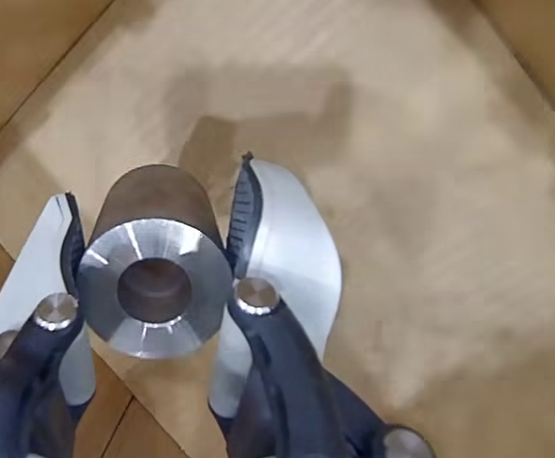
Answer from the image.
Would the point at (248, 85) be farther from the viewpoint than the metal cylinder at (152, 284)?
Yes

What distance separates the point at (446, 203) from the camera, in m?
0.183 m.

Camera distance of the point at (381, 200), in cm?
That's 18.4 cm.

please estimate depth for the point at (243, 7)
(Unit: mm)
161 mm or so.

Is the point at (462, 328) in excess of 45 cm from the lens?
No

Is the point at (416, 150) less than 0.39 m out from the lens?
Yes

